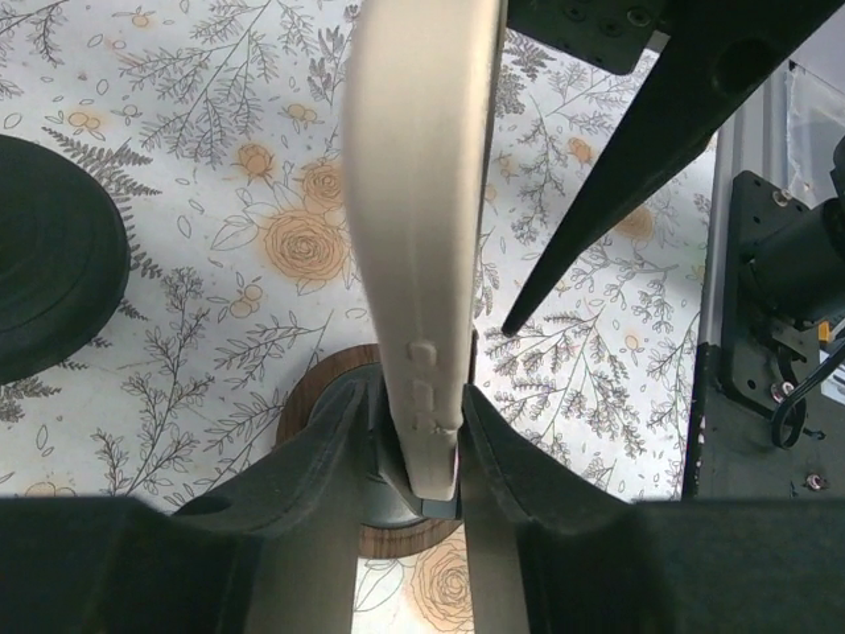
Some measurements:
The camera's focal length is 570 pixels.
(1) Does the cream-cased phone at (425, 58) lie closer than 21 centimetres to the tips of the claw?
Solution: yes
